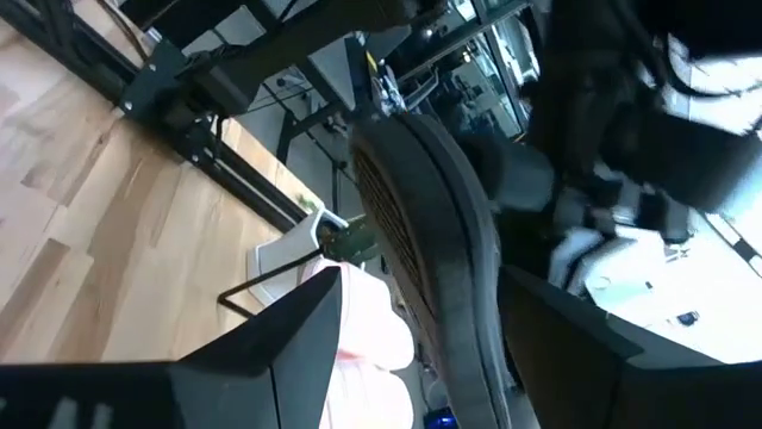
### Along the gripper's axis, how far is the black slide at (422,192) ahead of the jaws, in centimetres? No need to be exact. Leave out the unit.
4

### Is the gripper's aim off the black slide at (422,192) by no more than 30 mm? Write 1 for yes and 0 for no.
1

